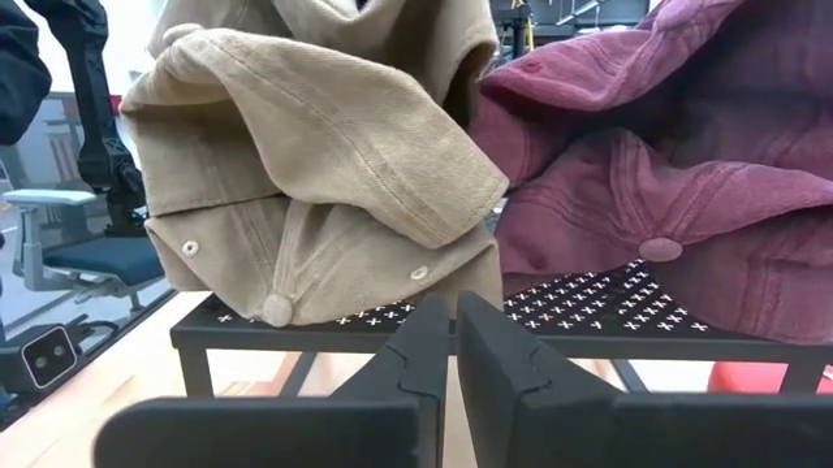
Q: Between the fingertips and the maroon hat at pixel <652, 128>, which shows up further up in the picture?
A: In the picture, the maroon hat at pixel <652, 128> appears further up.
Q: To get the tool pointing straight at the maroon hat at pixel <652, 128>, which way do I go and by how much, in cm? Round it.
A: Translate 14 cm to the right and 3 cm up.
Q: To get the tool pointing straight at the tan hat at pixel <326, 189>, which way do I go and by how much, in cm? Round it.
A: Translate 5 cm to the left and 1 cm up.
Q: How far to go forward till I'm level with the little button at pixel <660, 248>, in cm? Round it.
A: Close to 12 cm.
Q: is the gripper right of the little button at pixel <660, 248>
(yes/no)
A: no
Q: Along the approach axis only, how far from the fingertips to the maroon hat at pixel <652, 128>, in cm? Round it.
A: Approx. 18 cm.
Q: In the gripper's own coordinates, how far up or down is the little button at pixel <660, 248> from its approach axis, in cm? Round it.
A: For the arm to point straight at the little button at pixel <660, 248>, its up/down shift in gripper coordinates is 3 cm down.
